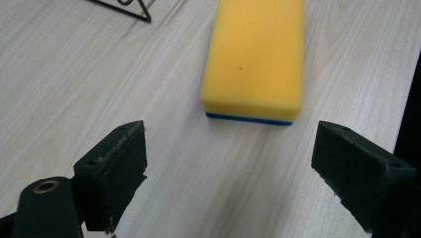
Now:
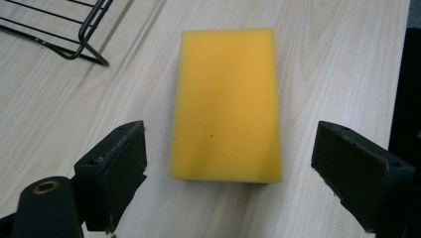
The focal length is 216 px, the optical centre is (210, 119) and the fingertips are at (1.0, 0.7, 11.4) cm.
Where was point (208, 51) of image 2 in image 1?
[243, 4]
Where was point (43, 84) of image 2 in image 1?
[92, 34]
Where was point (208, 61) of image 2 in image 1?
[242, 12]
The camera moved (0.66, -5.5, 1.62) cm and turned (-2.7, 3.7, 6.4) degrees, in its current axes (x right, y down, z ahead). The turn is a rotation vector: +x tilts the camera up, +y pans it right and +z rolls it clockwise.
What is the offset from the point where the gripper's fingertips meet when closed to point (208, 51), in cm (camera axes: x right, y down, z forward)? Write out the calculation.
Match in image 1: (243, 4)
Lens distortion: small
With the camera's turn undone = (243, 4) rotated by (2.7, -3.7, -6.4) degrees = (216, -11)
Disparity in y = -11 - 51 = -62 px
Pixels from centre = -11 - 119 = -130 px
Depth = (focal length × move down - pixels from centre × move ahead) / disparity = (216 × (-5.5) - (-130) × 1.62) / (-62) = (-1188 - (-210.6)) / (-62) = -977.4 / (-62) = 15.8 cm
Right of the camera = (x - centre x) × depth / focal length = (208 - 210) × 15.8 / 216 = -0.1 cm
Down from the camera = (y - centre y) × depth / focal length = (51 - 119) × 15.8 / 216 = -5.0 cm
Offset = (right, down, depth) - fingertips = (-0.1, -5.0, 15.8) - (1.0, 0.7, 11.4) = (-1.1, -5.7, 4.4) cm
Between the fingers? no
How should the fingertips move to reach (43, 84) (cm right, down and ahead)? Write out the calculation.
Match in image 1: (92, 34)
Lens distortion: small
With the camera's turn undone = (92, 34) rotated by (2.7, -3.7, -6.4) degrees = (61, 34)
Disparity in y = 34 - 84 = -50 px
Pixels from centre = 34 - 119 = -85 px
Depth = (focal length × move down - pixels from centre × move ahead) / disparity = (216 × (-5.5) - (-85) × 1.62) / (-50) = (-1188 - (-137.7)) / (-50) = -1050.3 / (-50) = 21.0 cm
Right of the camera ≈ -16.5 cm
Down from the camera ≈ -3.4 cm
Offset = (right, down, depth) - fingertips = (-16.5, -3.4, 21.0) - (1.0, 0.7, 11.4) = (-17.5, -4.1, 9.6) cm
Between the fingers? no
